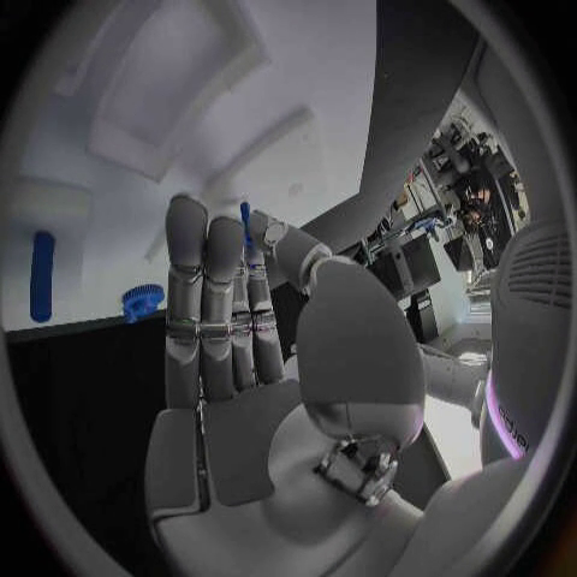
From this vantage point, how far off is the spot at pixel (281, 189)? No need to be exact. I'd say 0.14 m.
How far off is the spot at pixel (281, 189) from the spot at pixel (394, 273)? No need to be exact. They're about 1.21 m apart.
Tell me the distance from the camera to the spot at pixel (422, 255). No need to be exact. 0.89 m, roughly.
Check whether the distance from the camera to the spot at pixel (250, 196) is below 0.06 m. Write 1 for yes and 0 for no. 0
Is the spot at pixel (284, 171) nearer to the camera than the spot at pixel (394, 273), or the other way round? Looks like the spot at pixel (284, 171).
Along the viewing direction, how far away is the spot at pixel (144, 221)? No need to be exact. The camera is 0.09 m from the spot at pixel (144, 221).
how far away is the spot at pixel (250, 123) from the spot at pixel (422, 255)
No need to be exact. Straight line: 1.29 m.
